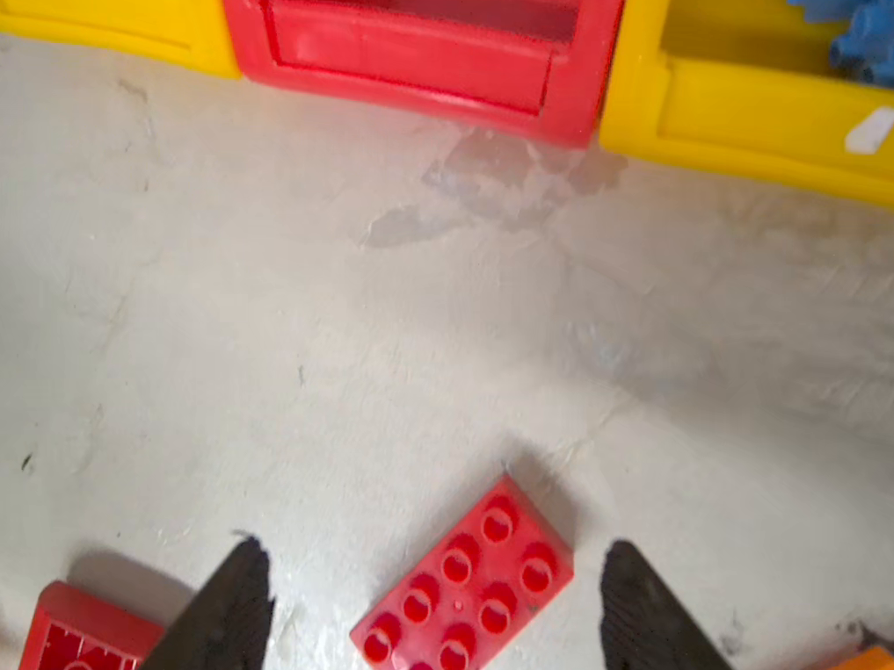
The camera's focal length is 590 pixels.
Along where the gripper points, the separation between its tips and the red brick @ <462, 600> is 5.4 centimeters.
